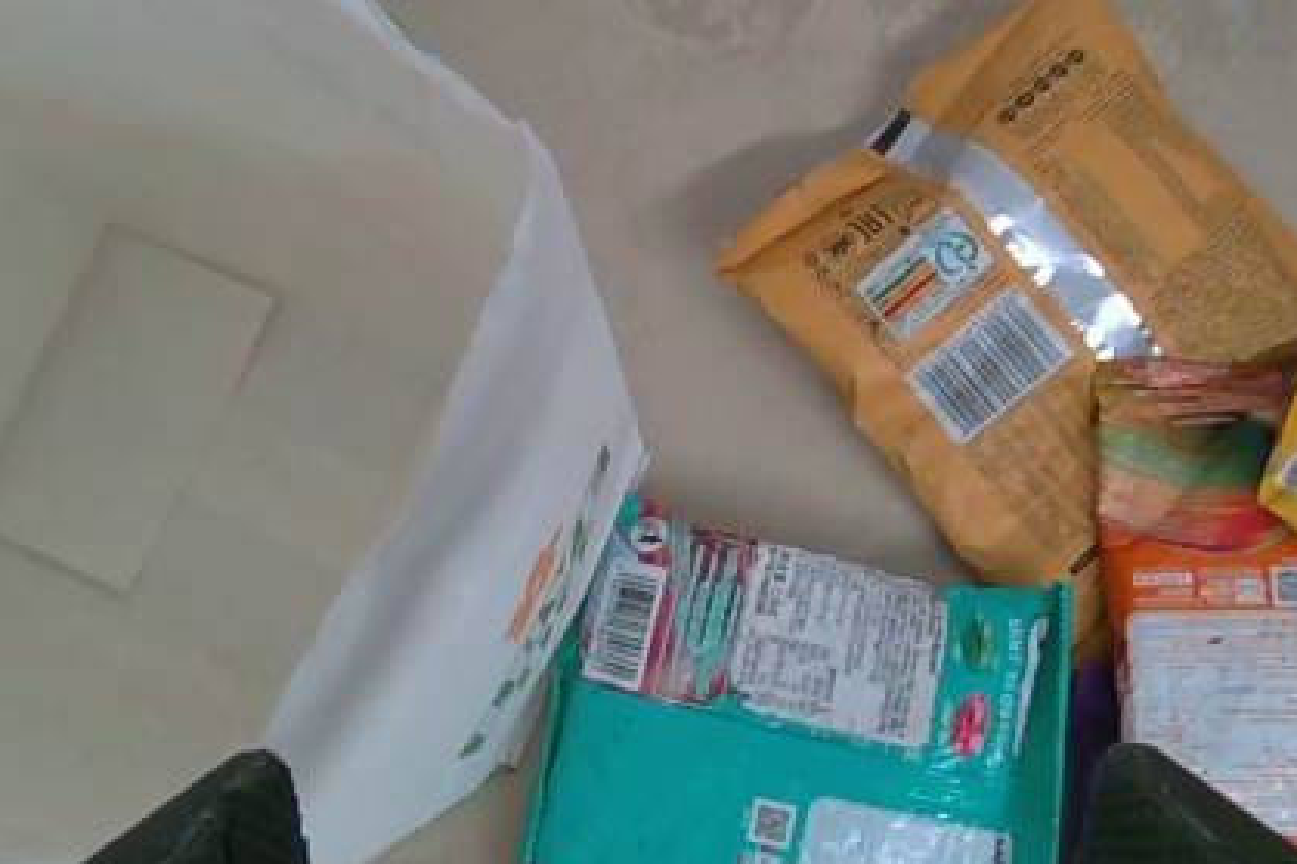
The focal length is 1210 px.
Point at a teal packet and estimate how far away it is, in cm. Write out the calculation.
Location: (800, 775)
Edges: (550, 716), (1056, 823)
Size in the image = √((1056 − 550)² + (823 − 716)²) = 517 px
Actual size ≈ 14.9 cm
Distance = focal length × actual size / size in the image = 1210 × 14.9 / 517 = 34.9 cm
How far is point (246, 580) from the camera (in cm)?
39.4
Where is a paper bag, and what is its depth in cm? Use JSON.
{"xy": [168, 413], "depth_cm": 40.5}
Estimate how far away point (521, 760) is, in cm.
37.4
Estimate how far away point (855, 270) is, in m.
0.372
